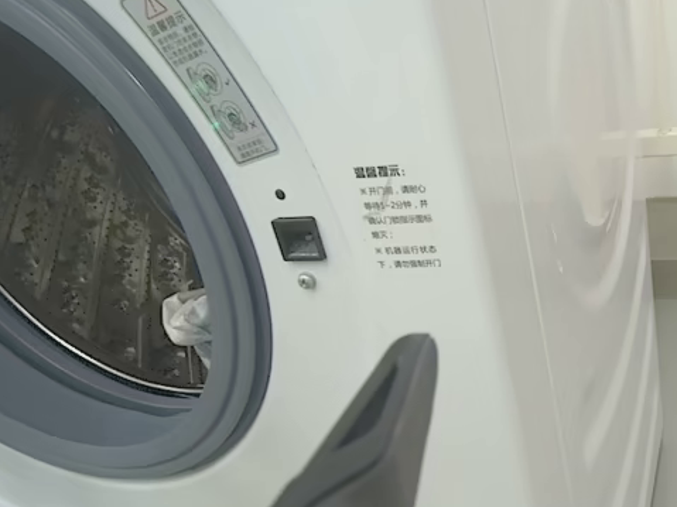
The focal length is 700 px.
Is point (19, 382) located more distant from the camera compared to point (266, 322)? Yep.
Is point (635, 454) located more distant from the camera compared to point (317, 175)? Yep.
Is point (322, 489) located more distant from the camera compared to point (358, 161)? Nope.
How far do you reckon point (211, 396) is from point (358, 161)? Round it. 20 cm.
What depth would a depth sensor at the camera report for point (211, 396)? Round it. 43 cm.
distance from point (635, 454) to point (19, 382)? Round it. 50 cm.
